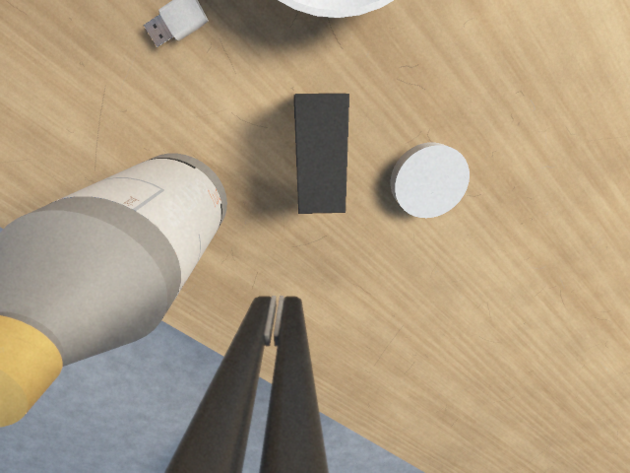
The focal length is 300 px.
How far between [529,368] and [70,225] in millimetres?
394

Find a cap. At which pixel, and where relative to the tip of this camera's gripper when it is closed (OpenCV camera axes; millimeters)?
(429, 179), offset (90, -58, 116)

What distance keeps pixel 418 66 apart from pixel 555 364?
32.3cm

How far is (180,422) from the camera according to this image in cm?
144.8

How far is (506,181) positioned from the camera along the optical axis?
222 millimetres

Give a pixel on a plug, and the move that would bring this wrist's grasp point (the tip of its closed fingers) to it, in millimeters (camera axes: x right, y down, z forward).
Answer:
(175, 22), offset (-66, -138, 77)

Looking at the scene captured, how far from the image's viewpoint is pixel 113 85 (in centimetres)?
18.6

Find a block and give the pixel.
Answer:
[321,151]

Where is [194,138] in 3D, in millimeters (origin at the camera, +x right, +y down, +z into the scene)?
(-81, -65, 201)

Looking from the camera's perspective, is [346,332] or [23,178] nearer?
[23,178]

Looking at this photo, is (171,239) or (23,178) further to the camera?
(23,178)

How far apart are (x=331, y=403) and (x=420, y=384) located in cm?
9.7

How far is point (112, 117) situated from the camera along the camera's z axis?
7.63 inches

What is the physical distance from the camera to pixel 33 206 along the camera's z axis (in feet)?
0.714

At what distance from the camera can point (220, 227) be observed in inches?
9.04

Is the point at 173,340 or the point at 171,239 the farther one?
the point at 173,340

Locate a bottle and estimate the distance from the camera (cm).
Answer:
(98, 269), 10.3 cm

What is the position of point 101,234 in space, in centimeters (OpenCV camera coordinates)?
(-7.6, -0.1, 10.8)

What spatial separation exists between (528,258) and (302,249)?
18.9 centimetres

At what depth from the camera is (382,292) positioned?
0.859 feet

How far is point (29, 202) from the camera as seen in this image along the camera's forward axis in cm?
21.6
